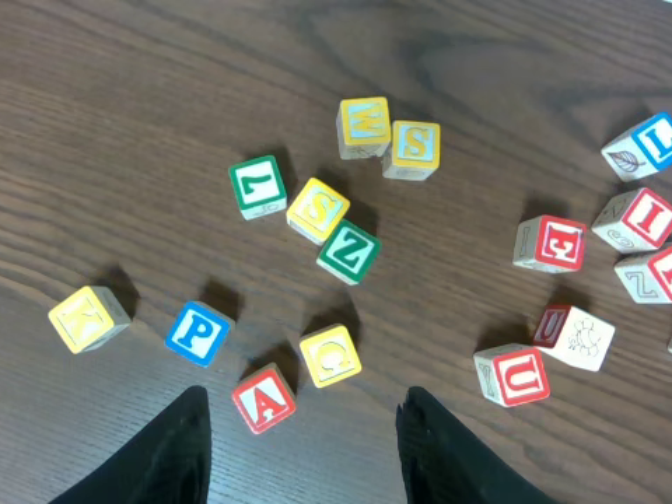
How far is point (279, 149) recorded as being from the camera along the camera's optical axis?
0.316m

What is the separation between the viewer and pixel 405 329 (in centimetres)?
31.0

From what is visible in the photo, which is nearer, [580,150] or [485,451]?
[485,451]

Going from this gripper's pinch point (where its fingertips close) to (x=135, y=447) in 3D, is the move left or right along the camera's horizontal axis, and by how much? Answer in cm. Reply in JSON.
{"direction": "left", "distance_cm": 2.2}

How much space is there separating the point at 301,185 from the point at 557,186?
0.181 metres

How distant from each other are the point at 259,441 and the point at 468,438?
0.817 ft

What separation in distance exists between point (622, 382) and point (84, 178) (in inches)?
15.44

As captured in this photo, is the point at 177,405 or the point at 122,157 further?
the point at 122,157

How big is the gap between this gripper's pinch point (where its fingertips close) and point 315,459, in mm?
224

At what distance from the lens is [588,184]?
334 millimetres

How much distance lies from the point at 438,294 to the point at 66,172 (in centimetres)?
27.0

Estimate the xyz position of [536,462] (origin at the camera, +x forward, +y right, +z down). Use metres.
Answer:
(0.308, 0.131, 0.139)

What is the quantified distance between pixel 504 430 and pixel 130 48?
37.0cm

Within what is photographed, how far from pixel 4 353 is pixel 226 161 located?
0.639ft

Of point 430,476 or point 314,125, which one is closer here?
point 430,476

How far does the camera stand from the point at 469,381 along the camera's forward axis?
0.310 meters

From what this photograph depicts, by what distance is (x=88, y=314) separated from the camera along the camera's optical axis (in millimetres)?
262

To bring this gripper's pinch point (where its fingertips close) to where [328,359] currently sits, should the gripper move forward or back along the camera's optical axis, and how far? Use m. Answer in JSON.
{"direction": "forward", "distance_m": 0.178}

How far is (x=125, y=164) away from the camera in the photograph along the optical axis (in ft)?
1.000

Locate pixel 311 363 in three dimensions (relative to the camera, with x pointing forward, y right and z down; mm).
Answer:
(271, -15, 66)

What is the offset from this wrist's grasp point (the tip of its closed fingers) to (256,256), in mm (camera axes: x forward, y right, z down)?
(211, -46, -30)

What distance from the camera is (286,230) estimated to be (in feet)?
1.017

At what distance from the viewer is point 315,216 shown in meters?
0.282

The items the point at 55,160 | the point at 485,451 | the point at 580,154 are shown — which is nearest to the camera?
the point at 485,451

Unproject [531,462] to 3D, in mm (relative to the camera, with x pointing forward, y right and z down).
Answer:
(308, 128, 139)

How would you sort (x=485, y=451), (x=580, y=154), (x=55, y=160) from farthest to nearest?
(x=580, y=154) > (x=55, y=160) > (x=485, y=451)

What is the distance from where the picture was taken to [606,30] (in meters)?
0.350
